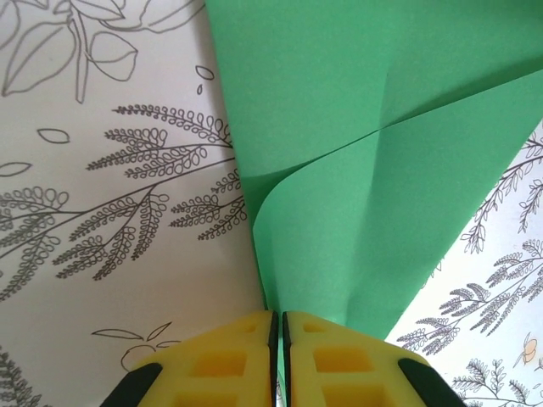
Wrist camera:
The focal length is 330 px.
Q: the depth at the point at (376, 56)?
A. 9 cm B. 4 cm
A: A
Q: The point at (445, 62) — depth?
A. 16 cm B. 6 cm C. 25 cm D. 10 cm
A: D
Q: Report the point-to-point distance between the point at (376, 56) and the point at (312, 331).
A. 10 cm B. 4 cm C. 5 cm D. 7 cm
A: D
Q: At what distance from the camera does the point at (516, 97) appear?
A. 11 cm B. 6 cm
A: A
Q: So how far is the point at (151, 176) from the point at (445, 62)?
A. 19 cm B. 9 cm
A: B
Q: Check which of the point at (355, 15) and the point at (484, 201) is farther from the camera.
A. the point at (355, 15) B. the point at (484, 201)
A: B
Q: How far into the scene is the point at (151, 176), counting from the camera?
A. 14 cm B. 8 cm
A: B
